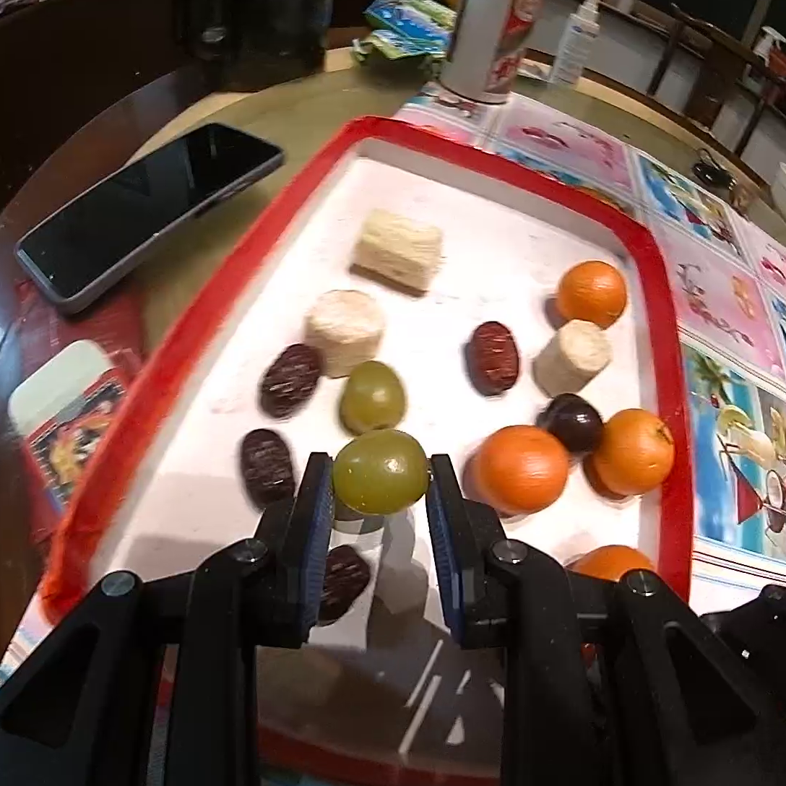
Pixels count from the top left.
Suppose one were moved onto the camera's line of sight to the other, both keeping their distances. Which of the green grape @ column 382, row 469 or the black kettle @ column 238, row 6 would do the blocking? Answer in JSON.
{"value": "the green grape"}
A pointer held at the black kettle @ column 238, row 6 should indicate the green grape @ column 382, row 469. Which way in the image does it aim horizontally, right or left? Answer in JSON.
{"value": "right"}
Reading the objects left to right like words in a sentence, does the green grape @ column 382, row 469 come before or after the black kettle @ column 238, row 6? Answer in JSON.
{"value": "after"}
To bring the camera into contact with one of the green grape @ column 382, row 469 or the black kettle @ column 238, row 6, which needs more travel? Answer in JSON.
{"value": "the black kettle"}
